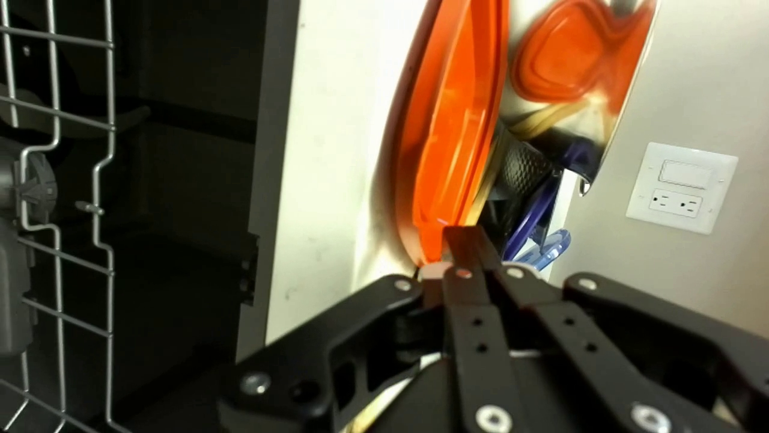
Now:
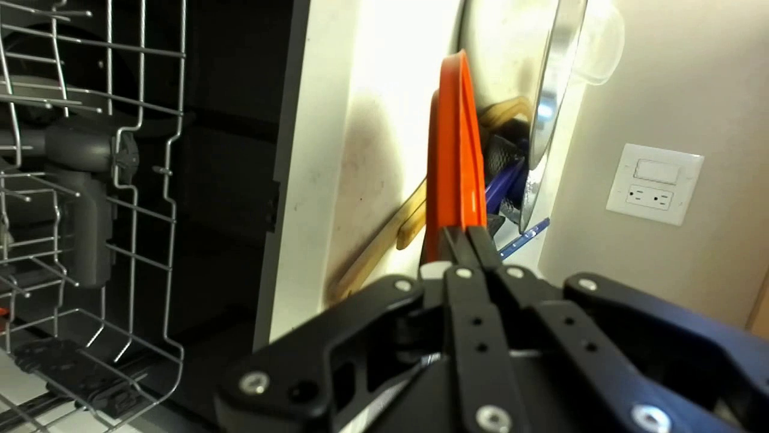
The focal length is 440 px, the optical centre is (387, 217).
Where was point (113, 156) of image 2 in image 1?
[16, 189]
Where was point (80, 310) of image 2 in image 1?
[1, 380]
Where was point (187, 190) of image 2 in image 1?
[144, 195]
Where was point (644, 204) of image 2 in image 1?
[670, 210]
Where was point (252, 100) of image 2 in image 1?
[216, 94]
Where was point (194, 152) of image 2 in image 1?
[150, 154]
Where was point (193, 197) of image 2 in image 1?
[150, 205]
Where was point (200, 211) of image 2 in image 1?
[160, 221]
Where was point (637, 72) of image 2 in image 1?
[663, 61]
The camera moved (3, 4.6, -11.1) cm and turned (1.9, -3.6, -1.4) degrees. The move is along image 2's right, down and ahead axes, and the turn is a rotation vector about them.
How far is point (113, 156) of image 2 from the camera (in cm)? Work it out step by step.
Same point in image 1: (16, 189)
Lens distortion: small
Corrected for the turn = (16, 189) rotated by (-1.9, 3.6, 1.4) degrees = (62, 196)
Disparity in x = 62 − 113 = -51 px
Pixels from centre = 62 − 387 = -325 px
Depth = (focal length × move right − pixels from centre × move ahead) / disparity = (440 × 3 − (-325) × (-11.1)) / (-51) = (1320 − 3607.5) / (-51) = -2287.5 / (-51) = 44.9 cm
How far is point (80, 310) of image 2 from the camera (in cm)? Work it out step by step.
Same point in image 1: (1, 380)
Lens distortion: small
Corrected for the turn = (1, 380) rotated by (-1.9, 3.6, 1.4) degrees = (39, 379)
Disparity in y = 379 − 310 = 69 px
Pixels from centre = 379 − 217 = 162 px
Depth = (focal length × move down − pixels from centre × move ahead) / disparity = (440 × 4.6 − 162 × (-11.1)) / 69 = (2024 − (-1798.2)) / 69 = 3822.2 / 69 = 55.4 cm
